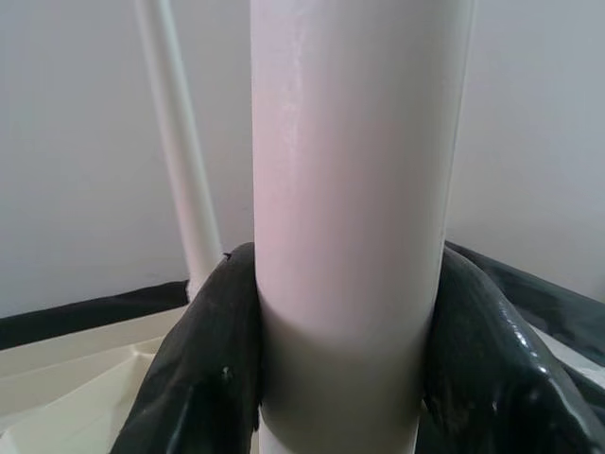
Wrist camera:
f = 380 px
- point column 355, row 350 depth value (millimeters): 64
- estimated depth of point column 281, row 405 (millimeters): 73
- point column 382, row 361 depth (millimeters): 65
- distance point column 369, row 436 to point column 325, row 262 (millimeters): 36
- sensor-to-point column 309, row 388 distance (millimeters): 68
